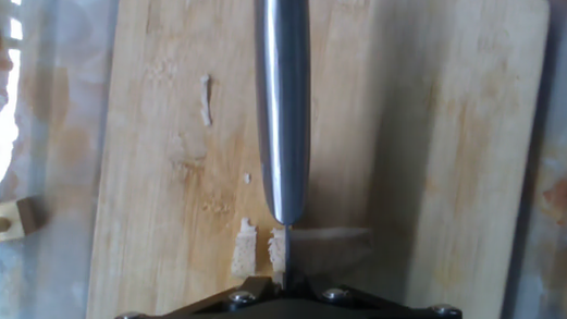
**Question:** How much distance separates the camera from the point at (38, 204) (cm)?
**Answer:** 30.4 cm

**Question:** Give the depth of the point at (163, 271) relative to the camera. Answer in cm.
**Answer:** 28.7 cm

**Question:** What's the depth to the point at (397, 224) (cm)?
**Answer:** 27.7 cm

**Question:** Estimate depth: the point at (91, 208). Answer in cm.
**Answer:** 30.2 cm

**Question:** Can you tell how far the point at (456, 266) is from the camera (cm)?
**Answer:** 27.7 cm

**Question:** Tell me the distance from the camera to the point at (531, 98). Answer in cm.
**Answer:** 26.4 cm

